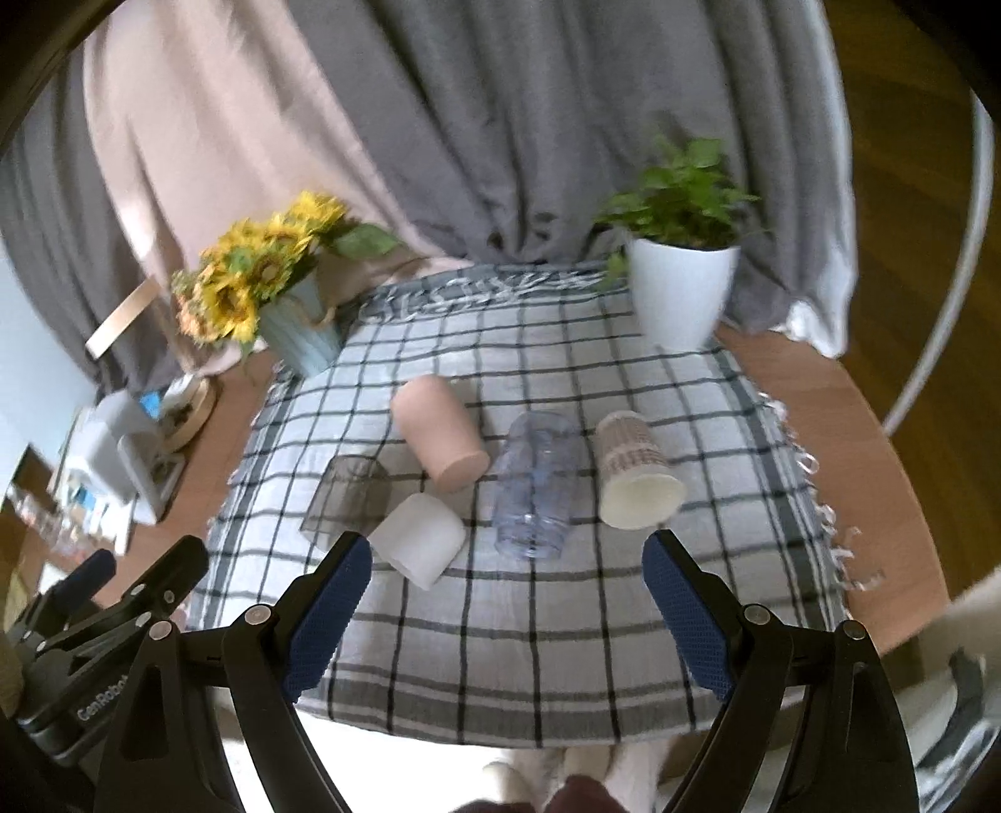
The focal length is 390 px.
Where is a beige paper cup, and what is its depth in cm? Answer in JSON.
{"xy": [641, 492], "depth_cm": 28.9}
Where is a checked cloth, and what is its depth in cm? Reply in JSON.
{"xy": [516, 653], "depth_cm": 26.6}
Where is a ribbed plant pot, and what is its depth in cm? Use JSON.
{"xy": [297, 326], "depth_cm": 48.1}
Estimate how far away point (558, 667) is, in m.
0.253
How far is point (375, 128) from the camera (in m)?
0.383
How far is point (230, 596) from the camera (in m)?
0.324
